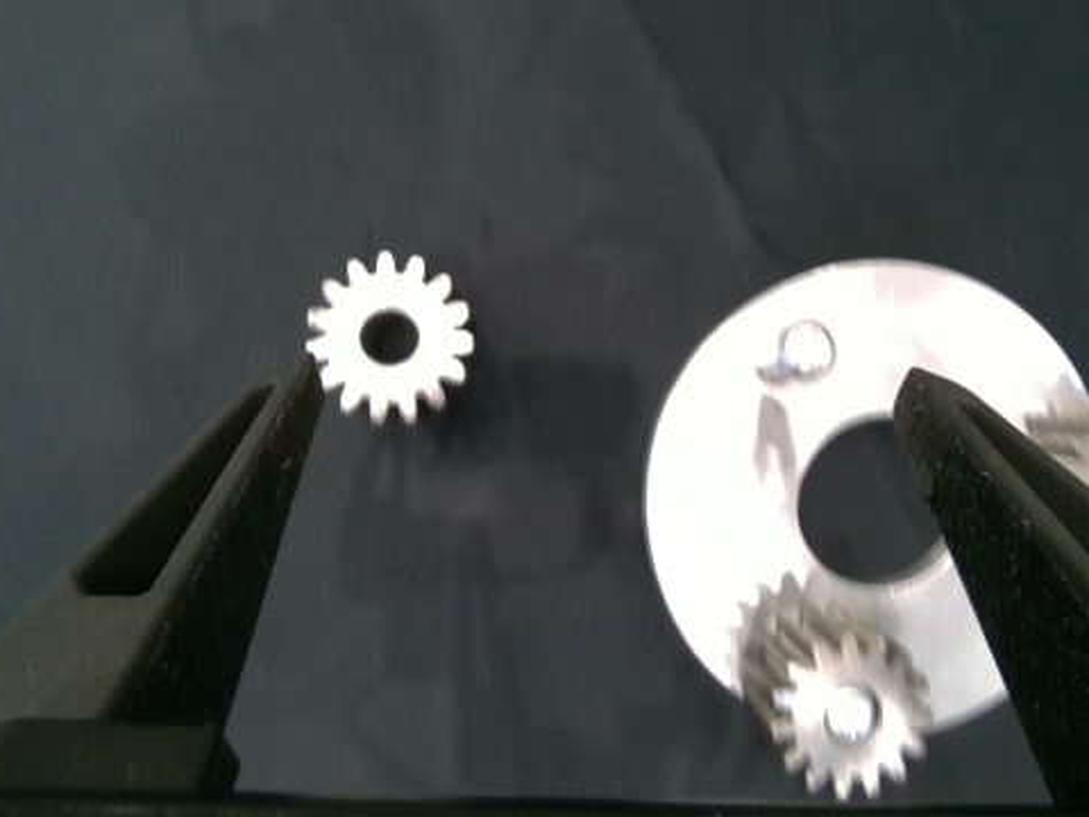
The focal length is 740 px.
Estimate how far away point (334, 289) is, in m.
0.19
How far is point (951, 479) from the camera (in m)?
0.11
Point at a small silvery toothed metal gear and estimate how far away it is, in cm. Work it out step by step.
Pixel: (833, 688)
Edge pixels: (785, 761), (868, 626)
Size in pixels = sqrt((868 - 785)^2 + (761 - 626)^2) = 158 px
Actual size ≈ 4.4 cm
Depth = focal length * actual size / size in pixels = 740 * 4.4 / 158 = 20.6 cm
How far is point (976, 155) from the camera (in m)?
0.22
